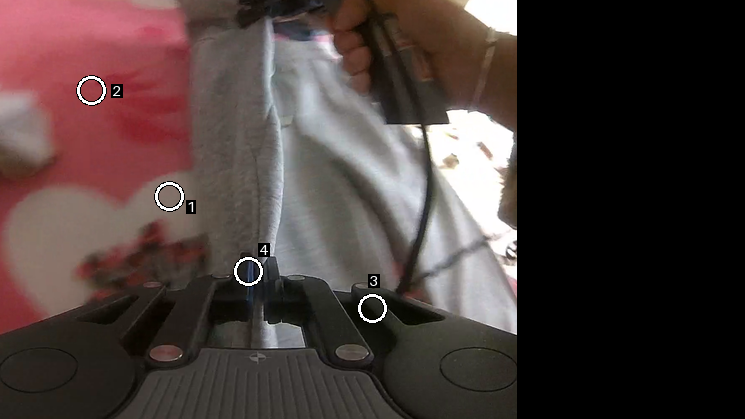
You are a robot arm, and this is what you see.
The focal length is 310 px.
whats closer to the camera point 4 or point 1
point 4
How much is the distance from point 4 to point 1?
approx. 12.5 centimeters
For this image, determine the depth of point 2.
approx. 26.3 centimeters
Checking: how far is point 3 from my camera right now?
approx. 8.1 centimeters
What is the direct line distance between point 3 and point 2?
approx. 30.5 centimeters
